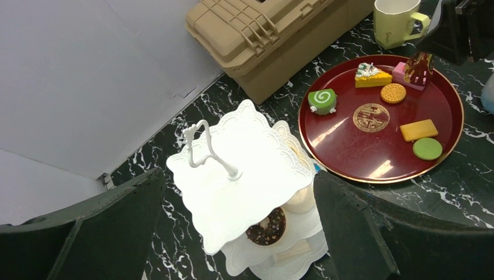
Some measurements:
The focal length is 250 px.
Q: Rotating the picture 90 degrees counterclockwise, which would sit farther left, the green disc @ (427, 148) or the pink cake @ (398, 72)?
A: The pink cake
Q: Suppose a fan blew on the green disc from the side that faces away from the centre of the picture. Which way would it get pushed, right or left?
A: Left
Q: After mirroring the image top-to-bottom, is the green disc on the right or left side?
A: Right
